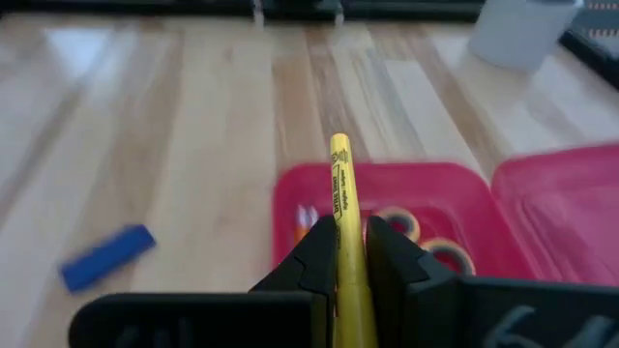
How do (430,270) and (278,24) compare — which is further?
(278,24)

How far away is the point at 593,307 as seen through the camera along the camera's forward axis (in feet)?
0.115

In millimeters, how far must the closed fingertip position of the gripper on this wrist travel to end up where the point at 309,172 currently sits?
105

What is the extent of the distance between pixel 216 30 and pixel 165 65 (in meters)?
0.095

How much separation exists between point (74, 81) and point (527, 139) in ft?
1.463

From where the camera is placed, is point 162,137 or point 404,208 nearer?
point 404,208

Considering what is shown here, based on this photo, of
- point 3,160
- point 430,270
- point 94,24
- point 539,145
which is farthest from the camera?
point 94,24

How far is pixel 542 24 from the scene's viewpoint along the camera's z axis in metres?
0.353

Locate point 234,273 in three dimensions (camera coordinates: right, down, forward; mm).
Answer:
(-48, 61, 195)

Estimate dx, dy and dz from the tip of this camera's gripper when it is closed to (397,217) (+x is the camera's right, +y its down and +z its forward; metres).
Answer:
(0.049, 0.010, 0.110)

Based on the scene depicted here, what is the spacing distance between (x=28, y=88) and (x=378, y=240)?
0.368 m

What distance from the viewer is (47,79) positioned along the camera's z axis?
30.5 centimetres

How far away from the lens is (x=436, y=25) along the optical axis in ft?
1.502

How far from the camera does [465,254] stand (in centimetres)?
20.3

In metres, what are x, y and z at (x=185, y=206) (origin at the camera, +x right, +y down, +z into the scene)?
(-0.090, 0.022, 0.223)

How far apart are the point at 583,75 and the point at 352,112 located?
32.2cm

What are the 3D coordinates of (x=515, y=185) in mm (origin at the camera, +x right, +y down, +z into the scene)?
(146, 7, 224)

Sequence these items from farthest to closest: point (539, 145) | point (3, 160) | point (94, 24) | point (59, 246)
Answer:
point (94, 24) → point (539, 145) → point (3, 160) → point (59, 246)

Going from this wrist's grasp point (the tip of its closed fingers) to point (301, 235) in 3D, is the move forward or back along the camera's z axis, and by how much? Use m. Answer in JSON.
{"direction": "forward", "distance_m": 0.101}

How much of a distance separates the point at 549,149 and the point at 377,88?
0.175m

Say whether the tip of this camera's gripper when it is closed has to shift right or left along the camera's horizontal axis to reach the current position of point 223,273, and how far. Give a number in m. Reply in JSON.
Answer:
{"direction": "left", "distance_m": 0.065}

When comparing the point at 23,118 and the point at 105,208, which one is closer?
the point at 105,208

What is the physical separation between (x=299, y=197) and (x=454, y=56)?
1.028 feet

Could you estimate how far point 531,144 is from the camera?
297mm

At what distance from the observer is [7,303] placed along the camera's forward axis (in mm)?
174

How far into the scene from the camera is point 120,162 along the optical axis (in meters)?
0.244

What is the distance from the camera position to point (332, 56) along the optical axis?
1.228ft
